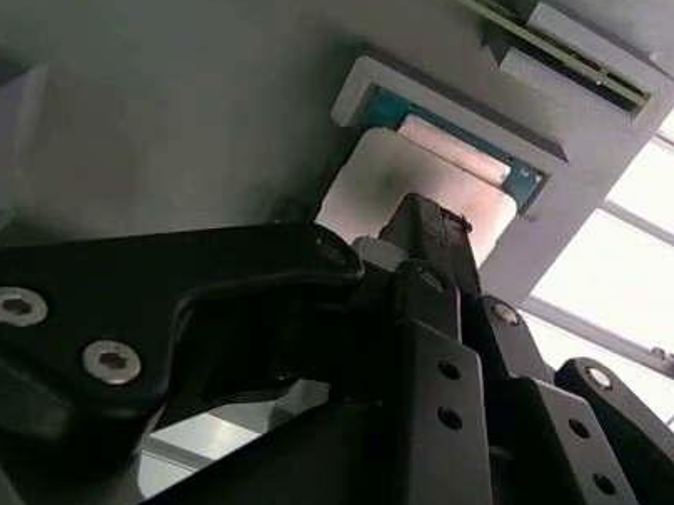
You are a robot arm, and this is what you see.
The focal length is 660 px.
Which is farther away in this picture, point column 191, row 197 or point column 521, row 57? point column 191, row 197
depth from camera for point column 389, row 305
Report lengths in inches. 4.4 inches
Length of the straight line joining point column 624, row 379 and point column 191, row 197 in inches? 5.8 inches
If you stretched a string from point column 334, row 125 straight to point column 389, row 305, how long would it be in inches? 2.8 inches
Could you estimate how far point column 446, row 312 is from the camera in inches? 4.5 inches
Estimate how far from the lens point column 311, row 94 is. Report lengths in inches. 6.5 inches
